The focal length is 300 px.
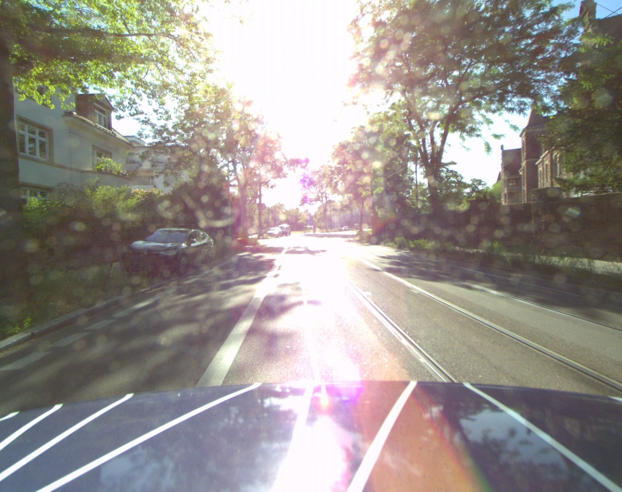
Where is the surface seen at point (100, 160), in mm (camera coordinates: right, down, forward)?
(-14427, -5824, 20420)

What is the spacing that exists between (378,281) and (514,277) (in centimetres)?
429

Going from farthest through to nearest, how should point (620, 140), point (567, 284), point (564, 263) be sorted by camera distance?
point (620, 140)
point (564, 263)
point (567, 284)

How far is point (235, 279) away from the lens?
10123 mm

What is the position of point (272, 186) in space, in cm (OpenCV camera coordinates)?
(-511, -797, 3985)

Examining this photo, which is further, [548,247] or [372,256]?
[372,256]

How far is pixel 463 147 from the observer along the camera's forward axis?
1832 centimetres

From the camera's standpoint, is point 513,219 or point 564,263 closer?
point 564,263

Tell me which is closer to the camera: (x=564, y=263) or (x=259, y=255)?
(x=564, y=263)

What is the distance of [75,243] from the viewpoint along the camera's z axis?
12.1 meters

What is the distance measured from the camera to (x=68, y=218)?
10865 mm

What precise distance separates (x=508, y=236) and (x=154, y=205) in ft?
80.0

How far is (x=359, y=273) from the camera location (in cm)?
1054

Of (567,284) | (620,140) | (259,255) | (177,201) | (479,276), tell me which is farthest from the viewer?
(177,201)

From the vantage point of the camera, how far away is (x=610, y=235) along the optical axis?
32.9ft

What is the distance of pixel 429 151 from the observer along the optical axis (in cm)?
1450

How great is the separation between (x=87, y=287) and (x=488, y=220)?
697 inches

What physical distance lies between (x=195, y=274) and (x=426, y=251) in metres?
11.5

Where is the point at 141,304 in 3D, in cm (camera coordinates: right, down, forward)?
(-400, 137, 722)

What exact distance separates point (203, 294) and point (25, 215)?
1099cm

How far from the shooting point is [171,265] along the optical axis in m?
9.72

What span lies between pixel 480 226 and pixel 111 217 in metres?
19.4

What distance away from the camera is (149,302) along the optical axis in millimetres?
7362
